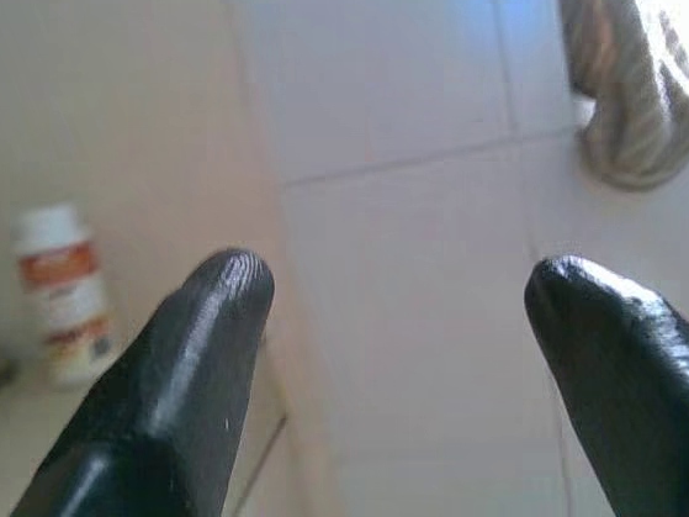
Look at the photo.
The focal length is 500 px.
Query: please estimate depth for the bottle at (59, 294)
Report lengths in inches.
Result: I'd estimate 15.8 in.
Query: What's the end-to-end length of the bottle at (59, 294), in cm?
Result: close to 14.7 cm
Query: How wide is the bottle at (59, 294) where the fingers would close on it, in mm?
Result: Around 65 mm across.
